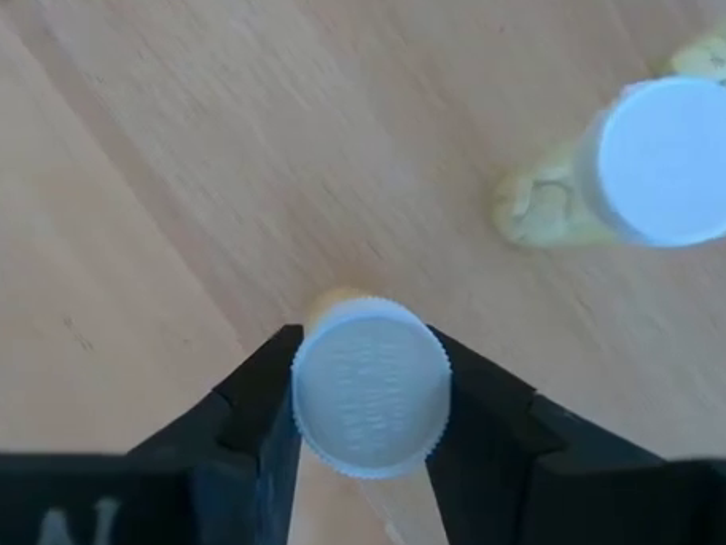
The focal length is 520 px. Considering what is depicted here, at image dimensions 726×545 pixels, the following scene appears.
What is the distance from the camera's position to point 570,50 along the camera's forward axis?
14.2cm

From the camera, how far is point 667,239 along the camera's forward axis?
0.277ft

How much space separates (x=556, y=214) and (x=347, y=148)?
5.6 cm

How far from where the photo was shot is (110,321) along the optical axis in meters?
0.28

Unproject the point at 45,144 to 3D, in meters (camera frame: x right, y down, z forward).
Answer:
(-0.183, -0.074, 0.274)

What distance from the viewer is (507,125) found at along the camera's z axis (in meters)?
0.14

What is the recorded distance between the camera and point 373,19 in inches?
5.48

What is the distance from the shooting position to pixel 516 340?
0.468 feet

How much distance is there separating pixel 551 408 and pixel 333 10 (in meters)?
0.12

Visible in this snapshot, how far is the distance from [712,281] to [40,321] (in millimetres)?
305

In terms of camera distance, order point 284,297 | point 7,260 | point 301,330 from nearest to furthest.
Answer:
point 301,330 < point 284,297 < point 7,260

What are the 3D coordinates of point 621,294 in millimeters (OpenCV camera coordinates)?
(68, 6, 144)

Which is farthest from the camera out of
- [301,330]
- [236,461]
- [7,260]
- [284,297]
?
[7,260]

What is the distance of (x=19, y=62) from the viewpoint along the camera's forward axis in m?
0.27

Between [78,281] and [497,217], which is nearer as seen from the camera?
[497,217]

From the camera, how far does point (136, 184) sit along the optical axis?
0.28 meters

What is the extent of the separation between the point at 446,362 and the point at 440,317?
0.06m

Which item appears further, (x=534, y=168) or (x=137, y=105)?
(x=137, y=105)

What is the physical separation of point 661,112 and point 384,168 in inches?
2.77

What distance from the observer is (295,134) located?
138mm

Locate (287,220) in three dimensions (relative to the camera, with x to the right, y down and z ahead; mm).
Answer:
(-21, -14, 138)

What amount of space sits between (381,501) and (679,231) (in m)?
0.25

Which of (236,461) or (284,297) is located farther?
(284,297)
